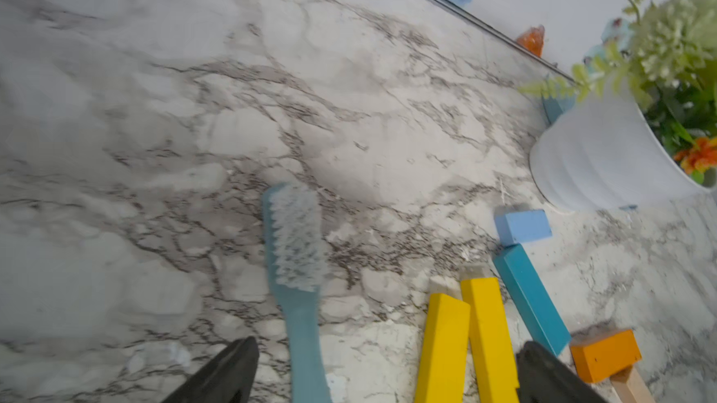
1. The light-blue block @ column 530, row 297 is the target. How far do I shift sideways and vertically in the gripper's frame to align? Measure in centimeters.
The sideways and vertical offset from the gripper's axis to the light-blue block @ column 530, row 297 is 13.2 cm right and 9.9 cm down.
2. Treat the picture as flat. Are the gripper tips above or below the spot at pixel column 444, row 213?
In the picture, the gripper tips are below the spot at pixel column 444, row 213.
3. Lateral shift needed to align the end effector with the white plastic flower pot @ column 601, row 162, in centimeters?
For the fingers to line up with the white plastic flower pot @ column 601, row 162, the hand should shift 20.0 cm right.
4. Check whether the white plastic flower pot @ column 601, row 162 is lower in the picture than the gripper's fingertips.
No.
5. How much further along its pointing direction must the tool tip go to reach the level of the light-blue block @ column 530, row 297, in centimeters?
For the fingertips to be even with the light-blue block @ column 530, row 297, the arm must advance 11.9 cm.
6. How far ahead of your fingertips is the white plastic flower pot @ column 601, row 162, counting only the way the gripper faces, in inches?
In the pointing direction, the distance still to close between the jaws and the white plastic flower pot @ column 601, row 162 is 6.9 in.
